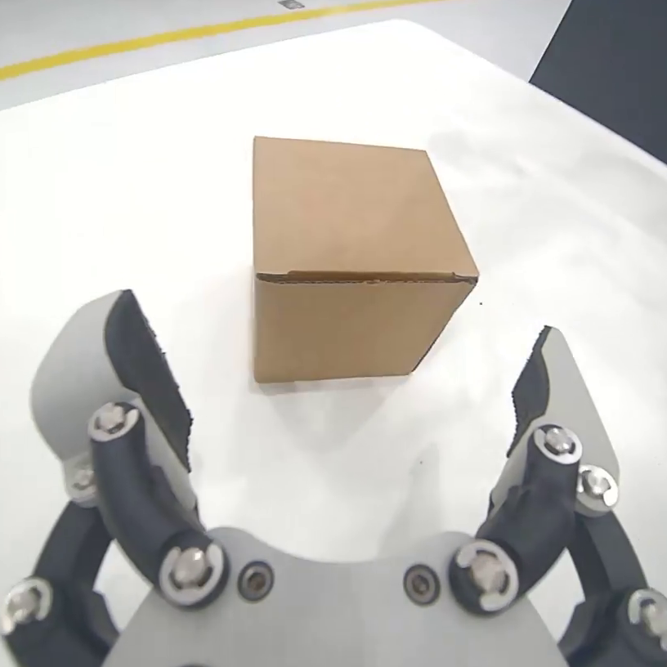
In reality, the carton is 3.2 inches wide.
The carton is at a depth of 5.5 inches.
